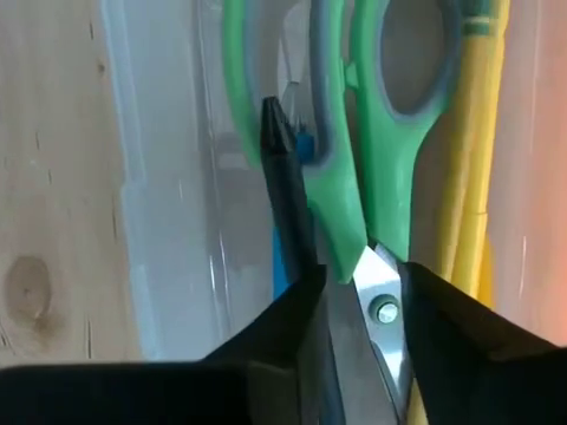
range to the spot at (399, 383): 131 millimeters.
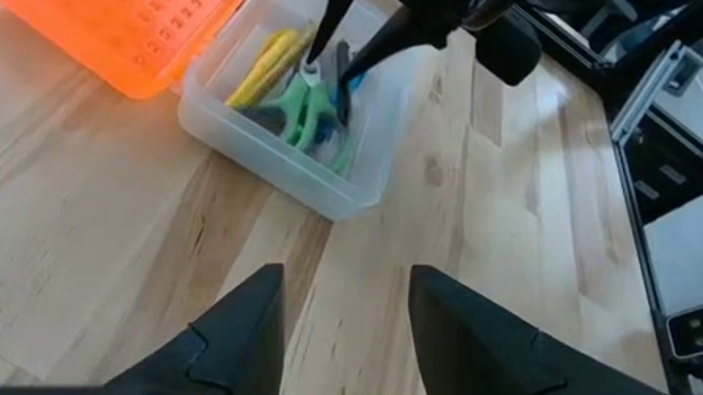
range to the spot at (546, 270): 428 millimeters.
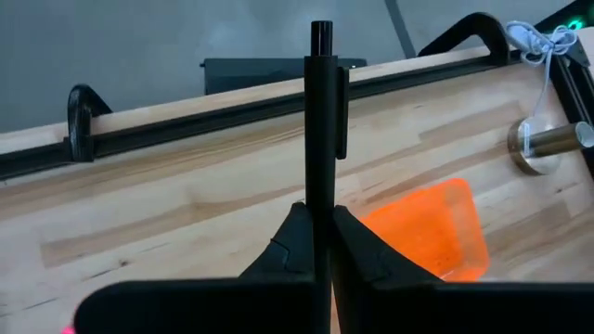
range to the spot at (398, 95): 443 millimeters.
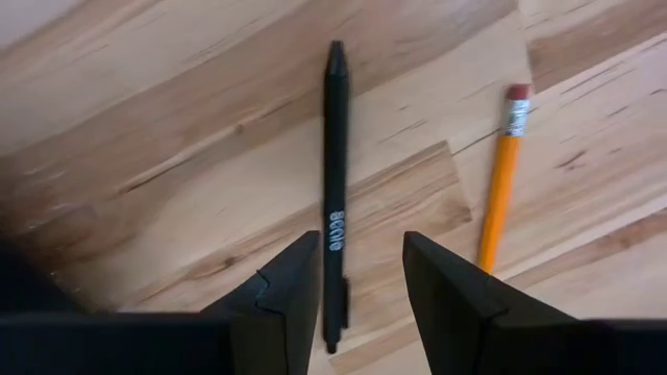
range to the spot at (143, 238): 137 millimeters.
